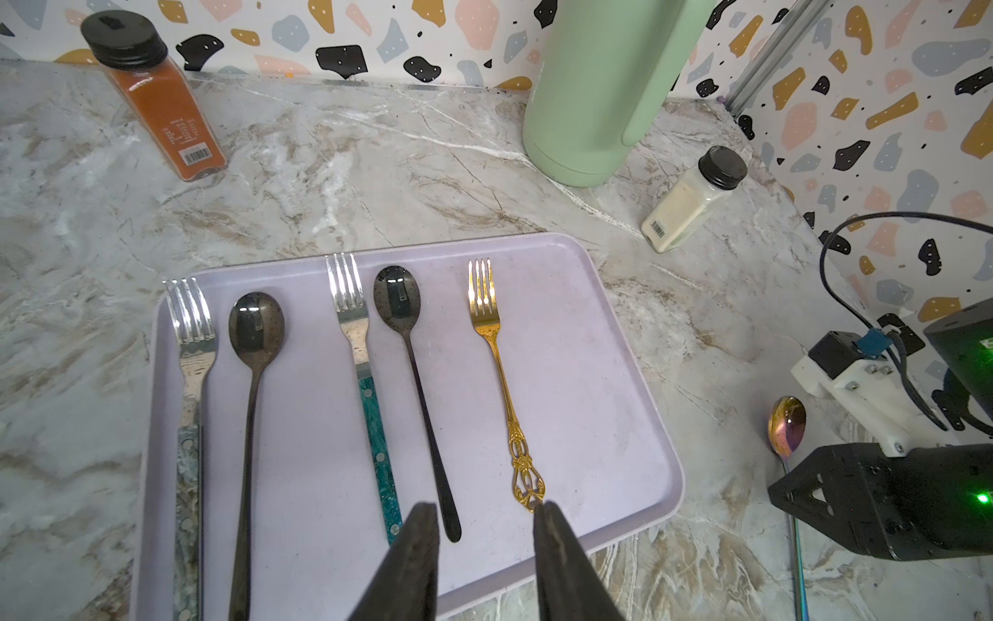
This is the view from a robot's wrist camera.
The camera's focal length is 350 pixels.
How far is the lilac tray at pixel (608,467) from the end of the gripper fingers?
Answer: Roughly 22.7 centimeters.
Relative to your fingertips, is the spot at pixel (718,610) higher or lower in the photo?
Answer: Lower.
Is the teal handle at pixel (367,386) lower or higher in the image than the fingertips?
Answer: Higher.
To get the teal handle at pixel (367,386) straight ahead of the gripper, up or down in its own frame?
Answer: Down.
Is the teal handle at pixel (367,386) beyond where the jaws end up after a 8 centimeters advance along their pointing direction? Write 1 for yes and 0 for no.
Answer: 1
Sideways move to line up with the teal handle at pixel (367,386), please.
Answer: Left: 9.6 centimeters.
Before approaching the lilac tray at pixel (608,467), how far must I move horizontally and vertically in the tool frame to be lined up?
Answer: Right: 9.7 centimeters / down: 14.6 centimeters.
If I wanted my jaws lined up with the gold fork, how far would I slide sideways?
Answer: Right: 2.9 centimeters.
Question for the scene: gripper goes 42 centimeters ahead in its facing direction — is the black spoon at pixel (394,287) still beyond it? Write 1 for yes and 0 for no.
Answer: 0
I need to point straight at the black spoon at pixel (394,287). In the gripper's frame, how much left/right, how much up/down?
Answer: Left: 8.2 centimeters / down: 2.4 centimeters.
